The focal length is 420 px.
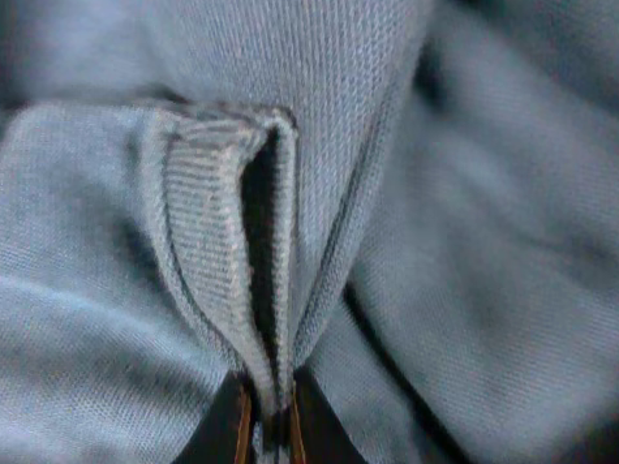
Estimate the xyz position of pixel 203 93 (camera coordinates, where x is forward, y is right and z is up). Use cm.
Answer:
(9.3, -2.4, 3.1)

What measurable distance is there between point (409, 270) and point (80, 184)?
81mm

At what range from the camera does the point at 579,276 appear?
10.0 centimetres

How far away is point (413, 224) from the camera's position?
10.2 cm

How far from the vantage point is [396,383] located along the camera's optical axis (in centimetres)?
10.5

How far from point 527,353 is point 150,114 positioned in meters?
0.10

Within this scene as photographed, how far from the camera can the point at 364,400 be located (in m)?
0.10

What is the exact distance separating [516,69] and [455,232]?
3.8 cm

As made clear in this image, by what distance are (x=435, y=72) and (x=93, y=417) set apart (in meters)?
0.12

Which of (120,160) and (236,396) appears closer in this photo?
(236,396)

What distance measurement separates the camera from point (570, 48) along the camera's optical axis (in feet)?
0.31

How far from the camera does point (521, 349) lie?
0.321 ft

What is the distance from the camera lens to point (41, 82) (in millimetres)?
97

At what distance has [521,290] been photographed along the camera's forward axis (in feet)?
0.33

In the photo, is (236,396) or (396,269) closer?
(236,396)

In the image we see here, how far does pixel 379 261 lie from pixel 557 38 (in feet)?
0.20

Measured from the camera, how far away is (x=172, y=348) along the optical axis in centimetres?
10.0

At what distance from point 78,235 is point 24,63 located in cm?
4.5

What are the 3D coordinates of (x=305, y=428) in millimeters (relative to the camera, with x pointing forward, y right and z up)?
(66, -1, -31)

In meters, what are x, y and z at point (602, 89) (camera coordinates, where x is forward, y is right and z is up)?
(0.097, 0.064, 0.031)
